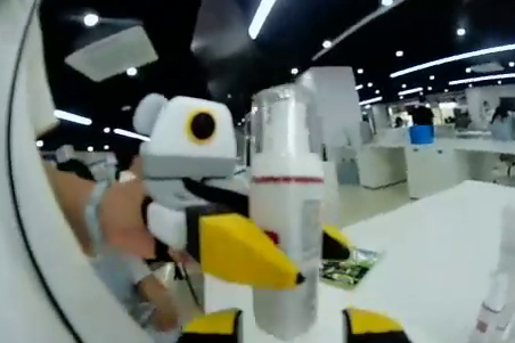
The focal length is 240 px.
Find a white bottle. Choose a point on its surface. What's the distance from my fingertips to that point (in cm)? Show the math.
Where the fingertips would meet: pixel (313, 303), depth ≈ 12.8 cm
White bottle: pixel (287, 173), depth ≈ 9.7 cm
Ahead = object depth - fingertip depth = 9.7 - 12.8 = -3.1 cm
Right of the fingertips ≈ -1.4 cm
Down from the fingertips ≈ -6.8 cm
Total distance = √(ahead² + right² + down²) = √((-3.1)² + (-1.4)² + (-6.8)²) = 7.6 cm
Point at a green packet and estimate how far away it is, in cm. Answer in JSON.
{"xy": [345, 275], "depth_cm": 46.8}
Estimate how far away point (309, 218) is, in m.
0.103
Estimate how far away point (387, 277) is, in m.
0.432
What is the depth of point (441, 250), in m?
0.469
